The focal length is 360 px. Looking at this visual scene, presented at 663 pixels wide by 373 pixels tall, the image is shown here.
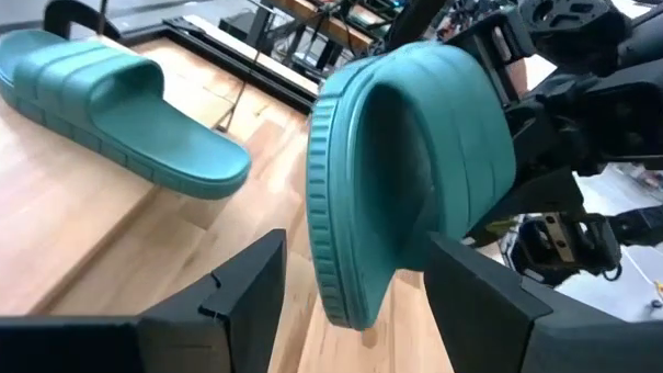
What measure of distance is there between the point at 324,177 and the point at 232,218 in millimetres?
314

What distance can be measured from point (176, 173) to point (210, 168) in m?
0.030

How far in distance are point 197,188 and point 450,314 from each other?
0.900 feet

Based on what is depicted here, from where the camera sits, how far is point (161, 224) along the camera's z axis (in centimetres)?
35.8

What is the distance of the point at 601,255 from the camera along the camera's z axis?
23.6 centimetres

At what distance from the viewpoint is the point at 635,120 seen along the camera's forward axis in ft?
0.670

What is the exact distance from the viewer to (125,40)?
0.559 meters

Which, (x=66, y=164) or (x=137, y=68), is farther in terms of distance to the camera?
(x=137, y=68)

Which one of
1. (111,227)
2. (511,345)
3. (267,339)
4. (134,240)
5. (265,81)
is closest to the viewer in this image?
(511,345)

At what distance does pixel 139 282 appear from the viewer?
0.306 meters

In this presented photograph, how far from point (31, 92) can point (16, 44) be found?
7.7 cm

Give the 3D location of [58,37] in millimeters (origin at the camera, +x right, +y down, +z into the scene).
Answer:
(-282, -153, 359)

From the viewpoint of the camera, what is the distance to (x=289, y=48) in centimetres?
266.3

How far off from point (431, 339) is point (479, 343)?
15.12 inches

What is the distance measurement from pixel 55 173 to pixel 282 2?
159.9cm

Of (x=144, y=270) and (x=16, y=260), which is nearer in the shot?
(x=16, y=260)

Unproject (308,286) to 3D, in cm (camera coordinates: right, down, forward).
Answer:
(-2.6, 11.0, 38.9)

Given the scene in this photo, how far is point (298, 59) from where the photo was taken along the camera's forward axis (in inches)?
104.82

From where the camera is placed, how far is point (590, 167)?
224 millimetres

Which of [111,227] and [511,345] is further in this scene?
[111,227]

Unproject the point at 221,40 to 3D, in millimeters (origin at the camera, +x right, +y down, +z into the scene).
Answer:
(-238, -318, 764)

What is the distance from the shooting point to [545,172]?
0.726 feet

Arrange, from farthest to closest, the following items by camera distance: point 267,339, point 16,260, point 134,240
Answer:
1. point 134,240
2. point 16,260
3. point 267,339
